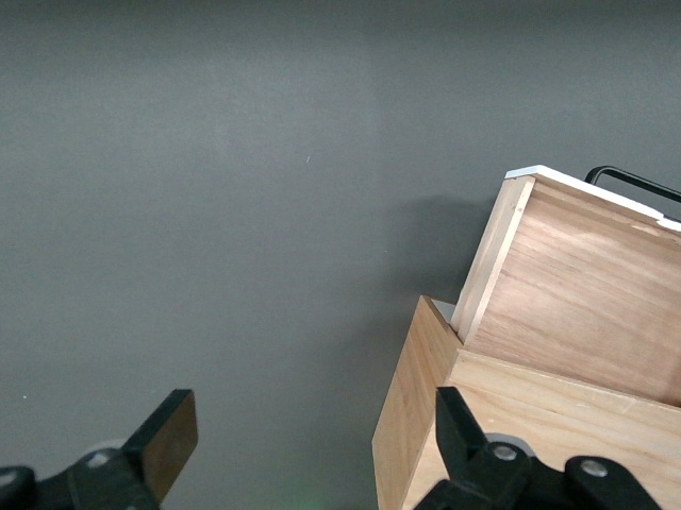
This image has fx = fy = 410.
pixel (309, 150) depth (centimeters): 57
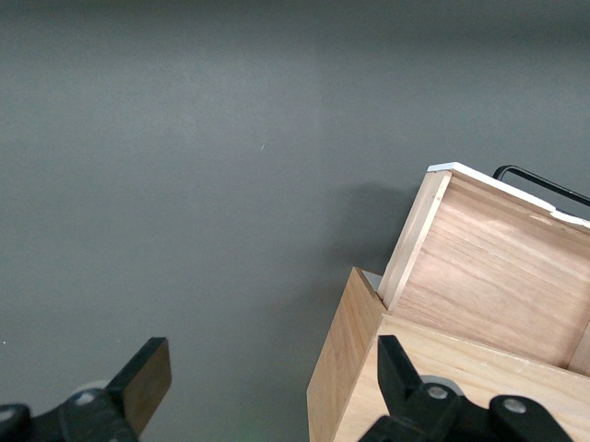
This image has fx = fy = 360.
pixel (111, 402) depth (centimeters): 11
